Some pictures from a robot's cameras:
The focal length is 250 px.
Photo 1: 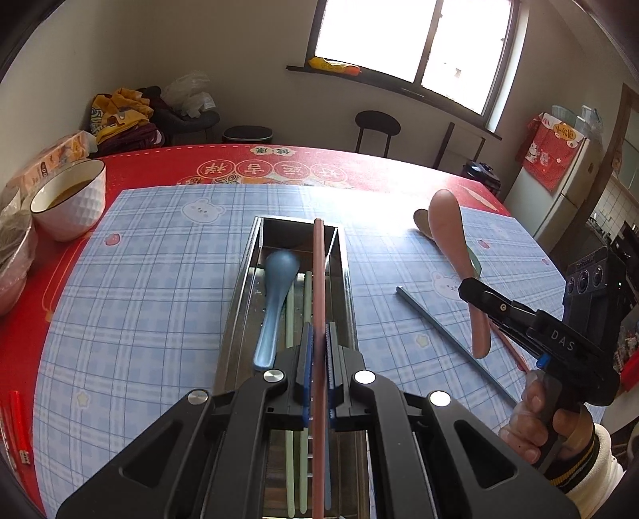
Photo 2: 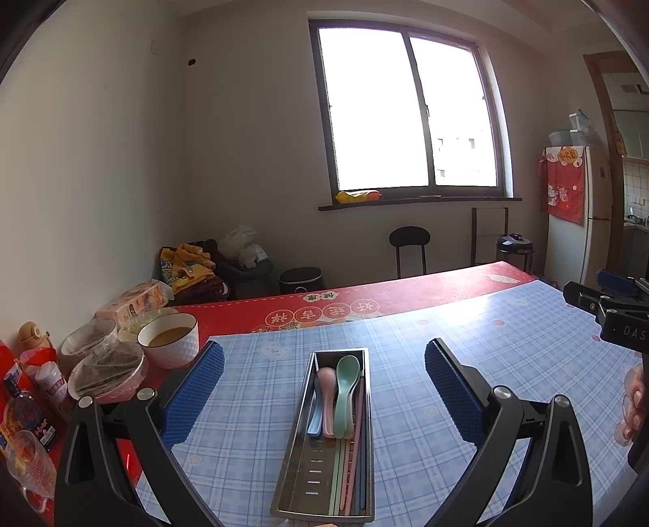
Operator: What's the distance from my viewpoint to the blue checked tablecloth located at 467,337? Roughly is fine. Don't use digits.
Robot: Forty-three centimetres.
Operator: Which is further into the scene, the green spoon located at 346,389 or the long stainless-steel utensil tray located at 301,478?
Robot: The green spoon.
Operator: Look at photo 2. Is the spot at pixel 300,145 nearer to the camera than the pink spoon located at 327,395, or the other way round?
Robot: The pink spoon located at 327,395.
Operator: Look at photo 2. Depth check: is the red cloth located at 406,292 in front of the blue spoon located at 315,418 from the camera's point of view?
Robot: No.
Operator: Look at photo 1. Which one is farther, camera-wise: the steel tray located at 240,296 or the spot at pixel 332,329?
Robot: The steel tray located at 240,296.
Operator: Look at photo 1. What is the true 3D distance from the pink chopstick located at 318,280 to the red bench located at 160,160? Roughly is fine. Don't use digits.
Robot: Forty-nine centimetres.
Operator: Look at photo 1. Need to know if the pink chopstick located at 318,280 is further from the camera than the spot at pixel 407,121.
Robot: No.
